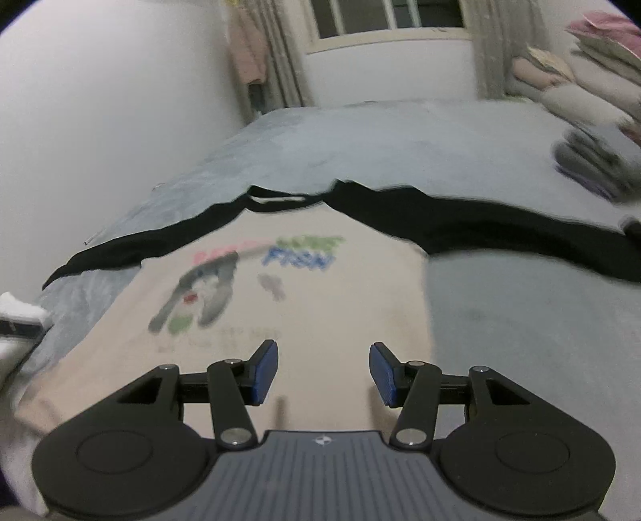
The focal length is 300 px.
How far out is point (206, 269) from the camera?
1.120 feet

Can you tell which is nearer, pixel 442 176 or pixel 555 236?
pixel 555 236

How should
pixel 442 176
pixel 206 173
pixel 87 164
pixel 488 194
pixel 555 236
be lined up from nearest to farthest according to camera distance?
pixel 555 236 < pixel 488 194 < pixel 442 176 < pixel 206 173 < pixel 87 164

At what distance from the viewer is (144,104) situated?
1284 mm

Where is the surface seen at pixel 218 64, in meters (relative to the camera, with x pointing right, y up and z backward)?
(-0.855, 1.752, -1.881)

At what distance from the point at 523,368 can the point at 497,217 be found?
18.8cm

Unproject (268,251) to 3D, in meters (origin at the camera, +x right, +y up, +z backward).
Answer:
(-0.063, 0.032, -0.345)

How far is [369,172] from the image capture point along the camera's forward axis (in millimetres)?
505

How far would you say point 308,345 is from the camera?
22.3 cm

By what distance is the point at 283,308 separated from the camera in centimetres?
26.2

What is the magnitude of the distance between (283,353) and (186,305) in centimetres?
13.9

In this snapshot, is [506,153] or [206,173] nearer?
[506,153]

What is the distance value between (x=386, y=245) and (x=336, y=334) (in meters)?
0.12

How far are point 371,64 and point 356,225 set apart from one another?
2.38m

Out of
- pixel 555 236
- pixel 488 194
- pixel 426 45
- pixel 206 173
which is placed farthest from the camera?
pixel 426 45

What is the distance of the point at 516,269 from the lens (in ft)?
0.81

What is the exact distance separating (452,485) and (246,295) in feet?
0.87

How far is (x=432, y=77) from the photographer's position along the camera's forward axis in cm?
192.9

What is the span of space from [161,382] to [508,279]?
0.899 ft

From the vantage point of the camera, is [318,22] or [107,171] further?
[318,22]

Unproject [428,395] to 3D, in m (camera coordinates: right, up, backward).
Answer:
(0.029, -0.033, -0.075)

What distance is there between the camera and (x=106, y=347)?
265mm

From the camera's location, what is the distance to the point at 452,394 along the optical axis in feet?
0.28
